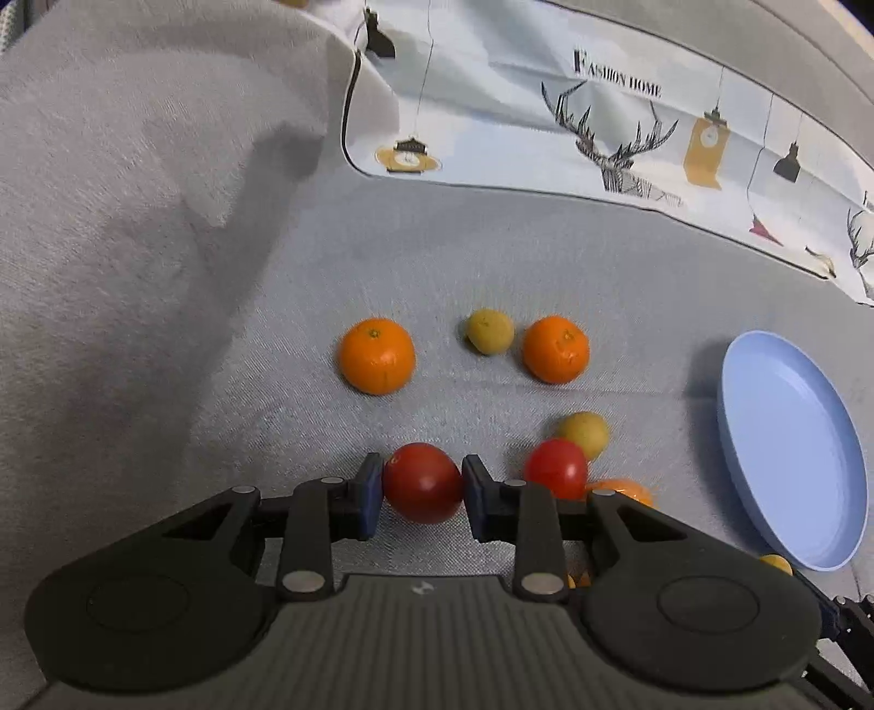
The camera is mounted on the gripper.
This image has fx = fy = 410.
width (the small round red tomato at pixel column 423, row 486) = 1 inch
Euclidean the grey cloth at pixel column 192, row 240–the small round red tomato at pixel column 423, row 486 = 5 inches
